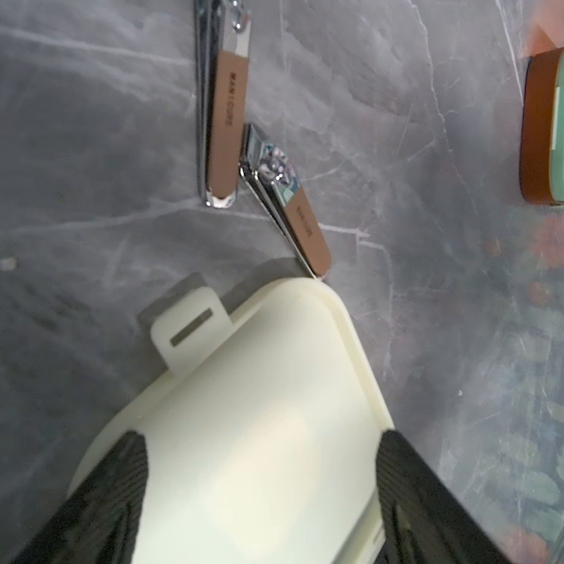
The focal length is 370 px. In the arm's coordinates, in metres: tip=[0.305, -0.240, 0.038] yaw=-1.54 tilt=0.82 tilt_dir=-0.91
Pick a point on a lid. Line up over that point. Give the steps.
Lid: pixel (254, 364)
Spot straight below the gripper: (216, 414)
Offset right in the image ~ 0.015 m
Offset up in the image ~ 0.012 m
Image right, in the arm's axes = (cos(yaw), sin(yaw)) = (cos(-1.54), sin(-1.54)) = (0.031, -1.000)
Image up, in the arm's axes = (-sin(yaw), cos(yaw)) = (1.000, 0.031)
Move = offset right * image right + offset up * image up = 0.015 * (0.031, -1.000) + 0.012 * (1.000, 0.031) = (0.012, -0.015) m
New position = tip + move = (0.305, -0.240) + (0.012, -0.015) = (0.317, -0.255) m
Length of the move = sqrt(0.012**2 + (-0.015)**2) = 0.019 m
Lined up before moving (within 0.02 m)? 0.019 < 0.02, so yes
